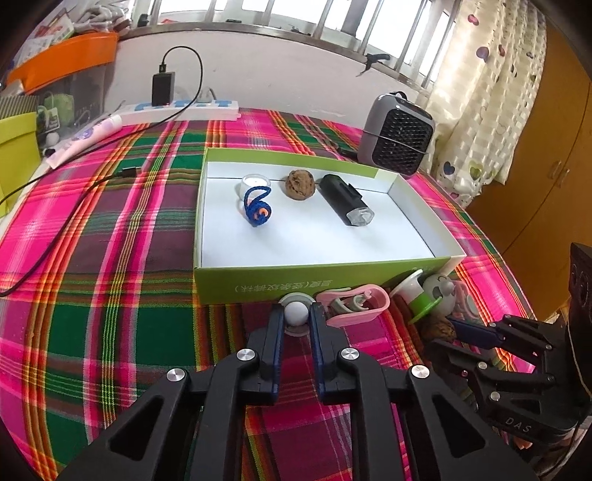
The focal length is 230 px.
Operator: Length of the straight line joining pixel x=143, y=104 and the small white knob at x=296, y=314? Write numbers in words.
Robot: four hundred seventy millimetres
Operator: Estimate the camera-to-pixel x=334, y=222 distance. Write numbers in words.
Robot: two hundred seventeen millimetres
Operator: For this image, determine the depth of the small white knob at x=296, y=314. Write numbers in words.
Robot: one hundred nineteen millimetres
